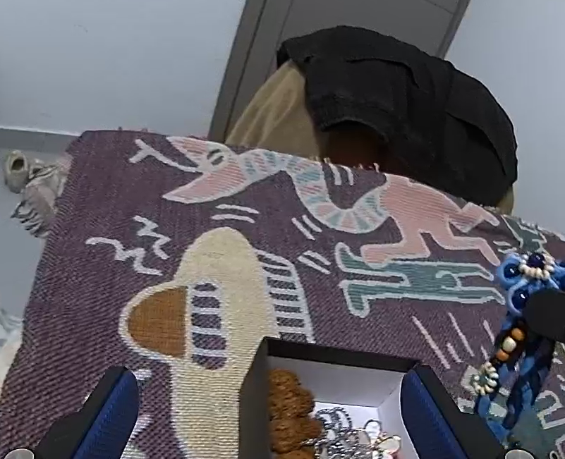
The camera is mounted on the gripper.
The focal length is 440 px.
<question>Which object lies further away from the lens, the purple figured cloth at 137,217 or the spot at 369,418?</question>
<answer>purple figured cloth at 137,217</answer>
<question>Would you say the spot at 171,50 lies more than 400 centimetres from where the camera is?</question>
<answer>No.</answer>
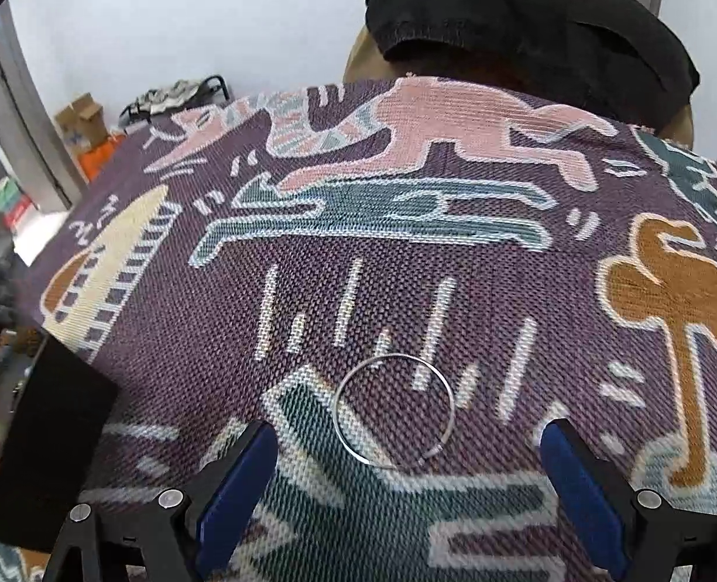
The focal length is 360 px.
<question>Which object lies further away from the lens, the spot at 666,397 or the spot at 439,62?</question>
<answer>spot at 439,62</answer>
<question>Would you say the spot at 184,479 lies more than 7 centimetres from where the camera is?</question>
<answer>Yes.</answer>
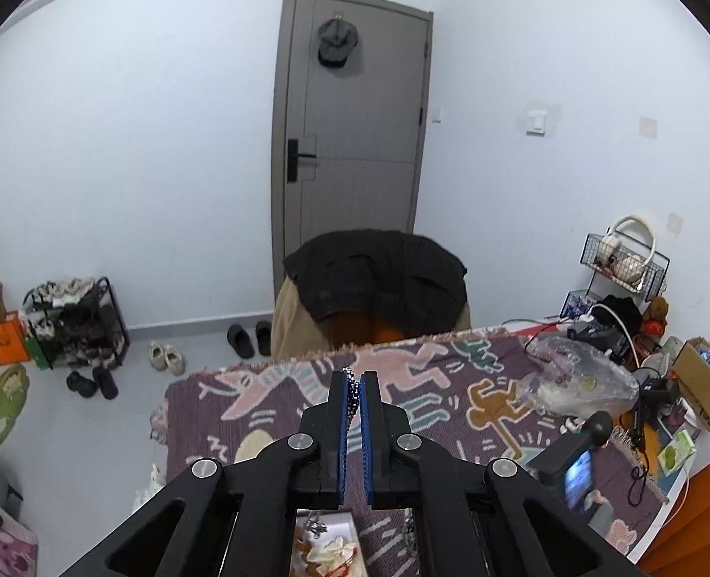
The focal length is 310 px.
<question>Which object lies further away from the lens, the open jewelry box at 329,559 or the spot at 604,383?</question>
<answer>spot at 604,383</answer>
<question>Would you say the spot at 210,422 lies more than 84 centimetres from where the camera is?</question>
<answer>No.</answer>
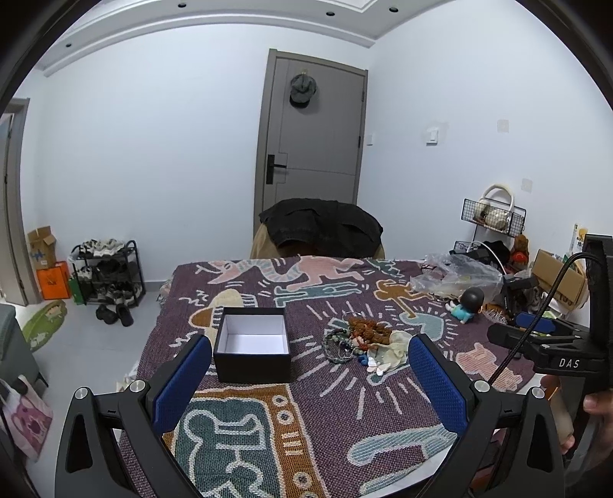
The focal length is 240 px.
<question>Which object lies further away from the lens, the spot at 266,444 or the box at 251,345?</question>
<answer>box at 251,345</answer>
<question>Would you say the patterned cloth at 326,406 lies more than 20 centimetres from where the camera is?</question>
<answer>Yes.</answer>
